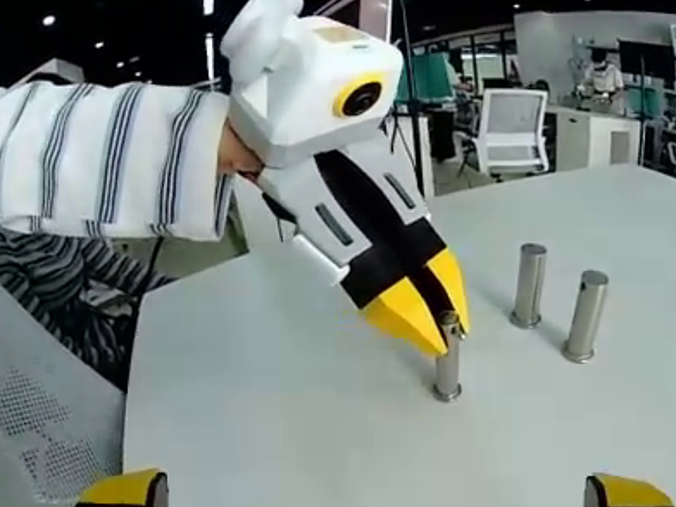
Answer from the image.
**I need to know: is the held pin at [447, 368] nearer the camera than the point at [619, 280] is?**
yes

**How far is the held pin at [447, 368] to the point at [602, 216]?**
16.6 inches

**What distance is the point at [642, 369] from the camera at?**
7.2 inches

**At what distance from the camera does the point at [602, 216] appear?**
17.1 inches

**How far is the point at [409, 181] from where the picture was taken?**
8.2 inches

